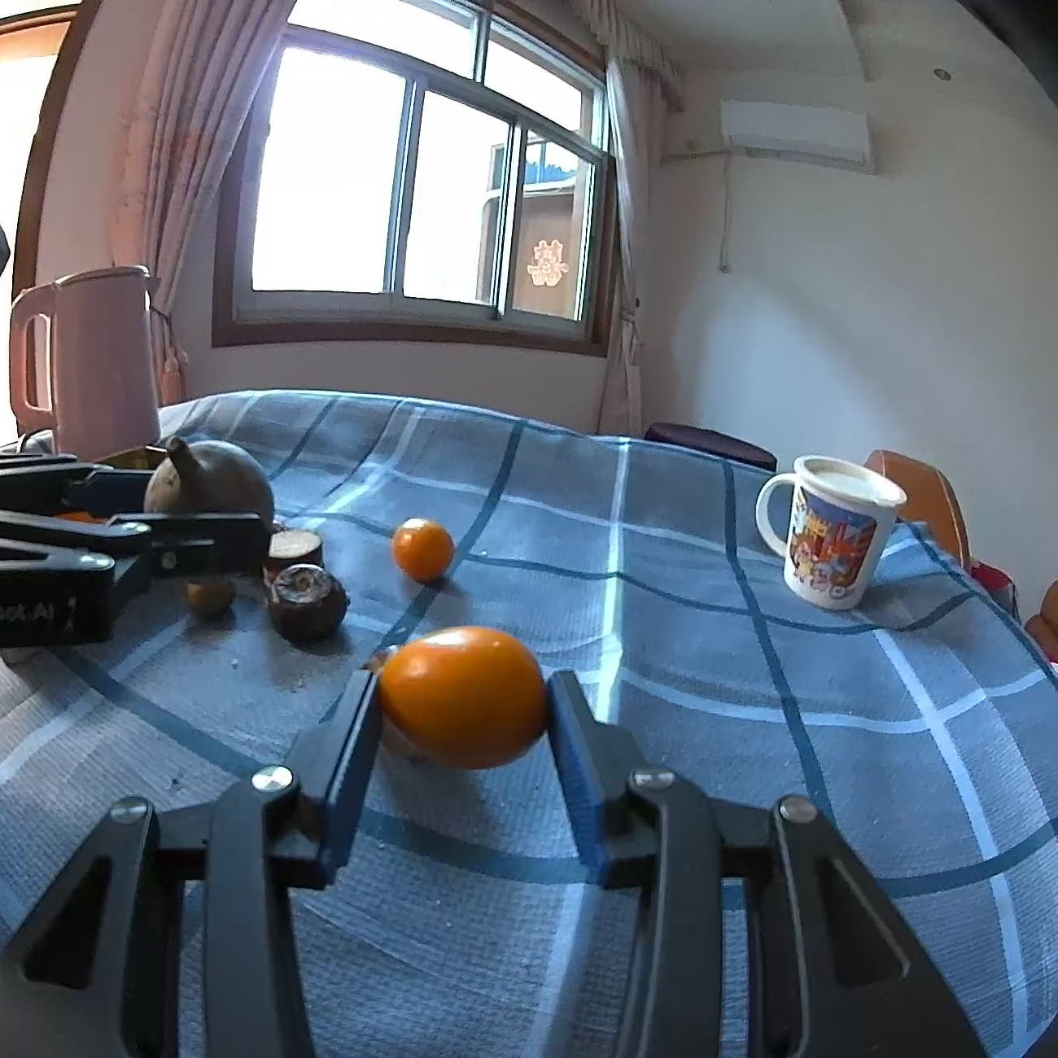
From the camera's spot, on which side of the pink kettle at x=97, y=369 should I tell someone to look for the orange at x=463, y=696, right or left?
Answer: right
With focus locked on the orange at x=463, y=696, does the pink kettle at x=97, y=369 sit in front of the focus or behind the focus?
Answer: behind the focus
Sorting by position in the frame with the lowest in the image listed first, which of the printed white mug at x=842, y=504 or the orange at x=463, y=696 comes first?
Answer: the orange
Gust hitting the pink kettle at x=97, y=369 on its centre-facing side: would it move left or right in the photo?
Answer: left
To touch the printed white mug at x=842, y=504, would the camera have to travel farther than the orange at x=463, y=696 is from it?
Answer: yes
Moving at the same steady speed straight from the camera, which could the gripper reach first, the printed white mug at x=842, y=504 or the pink kettle at x=97, y=369?
Answer: the printed white mug
